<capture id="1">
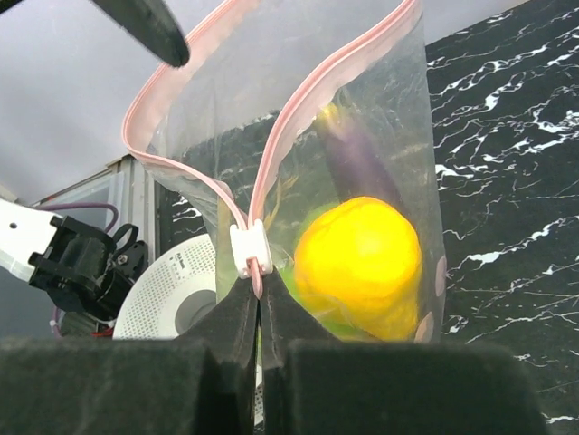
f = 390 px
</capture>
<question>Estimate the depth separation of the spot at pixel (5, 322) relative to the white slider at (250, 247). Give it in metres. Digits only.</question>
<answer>0.436</answer>
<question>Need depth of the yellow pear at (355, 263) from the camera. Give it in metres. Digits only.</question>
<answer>0.201</answer>
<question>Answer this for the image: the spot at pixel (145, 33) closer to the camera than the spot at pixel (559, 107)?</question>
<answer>yes</answer>
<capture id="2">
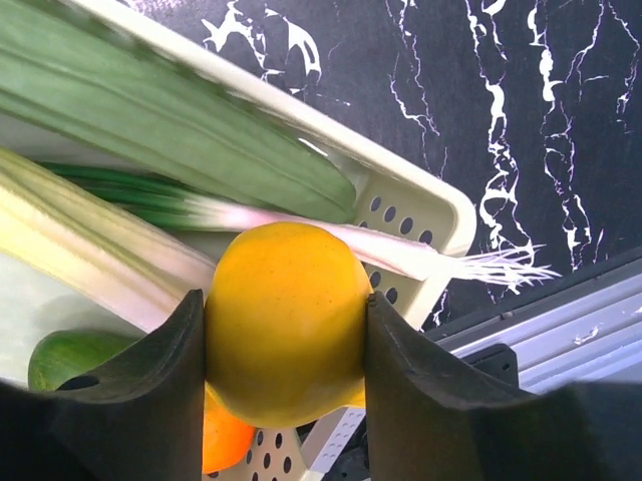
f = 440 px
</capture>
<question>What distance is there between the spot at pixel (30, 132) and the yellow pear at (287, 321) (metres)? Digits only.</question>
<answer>0.149</answer>
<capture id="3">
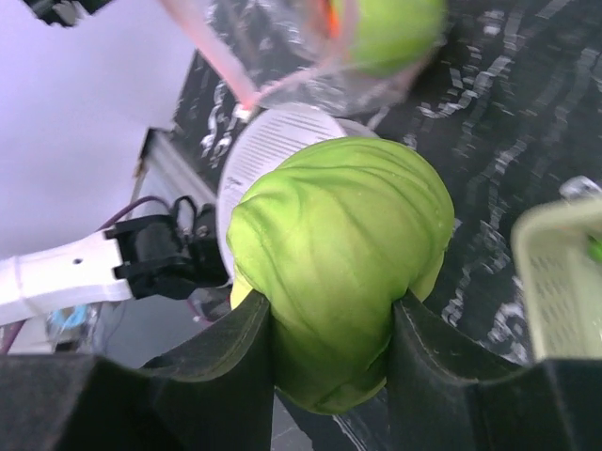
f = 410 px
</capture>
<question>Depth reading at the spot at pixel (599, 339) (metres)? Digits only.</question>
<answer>0.251</answer>
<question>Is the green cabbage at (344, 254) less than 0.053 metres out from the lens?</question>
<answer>no</answer>
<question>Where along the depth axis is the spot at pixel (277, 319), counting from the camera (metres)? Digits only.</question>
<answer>0.111</answer>
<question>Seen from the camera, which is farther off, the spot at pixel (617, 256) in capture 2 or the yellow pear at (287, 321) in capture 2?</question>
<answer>spot at pixel (617, 256) in capture 2</answer>
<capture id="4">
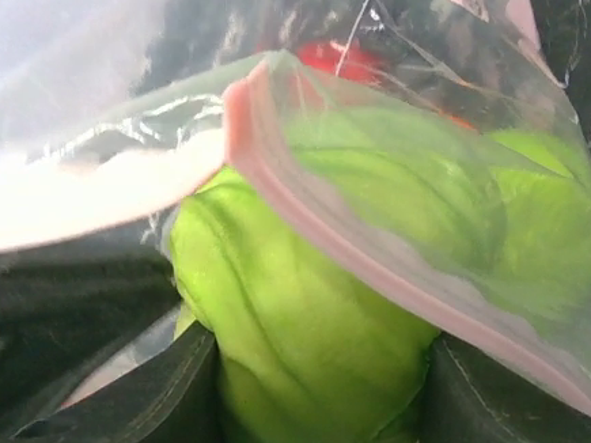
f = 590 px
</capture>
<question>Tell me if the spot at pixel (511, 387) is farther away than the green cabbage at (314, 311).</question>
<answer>no</answer>
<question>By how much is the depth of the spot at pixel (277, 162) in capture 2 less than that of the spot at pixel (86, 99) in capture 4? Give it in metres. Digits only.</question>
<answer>0.391</answer>
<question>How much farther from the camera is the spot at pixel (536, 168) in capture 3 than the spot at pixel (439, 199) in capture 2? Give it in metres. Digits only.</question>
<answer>0.115</answer>
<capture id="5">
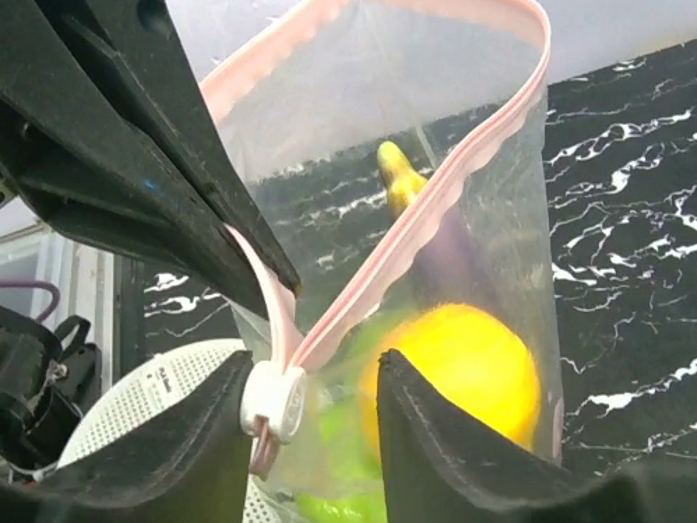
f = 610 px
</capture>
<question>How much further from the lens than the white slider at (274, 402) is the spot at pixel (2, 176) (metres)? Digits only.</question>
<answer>0.050</answer>
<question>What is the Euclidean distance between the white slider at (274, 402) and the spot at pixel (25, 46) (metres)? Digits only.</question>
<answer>0.090</answer>
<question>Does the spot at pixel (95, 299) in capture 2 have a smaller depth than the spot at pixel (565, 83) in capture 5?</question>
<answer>yes</answer>
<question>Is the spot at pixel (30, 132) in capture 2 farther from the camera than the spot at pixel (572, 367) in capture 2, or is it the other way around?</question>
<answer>spot at pixel (572, 367) in capture 2</answer>
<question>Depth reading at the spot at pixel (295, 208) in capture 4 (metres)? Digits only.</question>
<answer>0.101</answer>
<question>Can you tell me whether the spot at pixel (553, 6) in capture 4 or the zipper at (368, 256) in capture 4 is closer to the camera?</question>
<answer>zipper at (368, 256) in capture 4</answer>
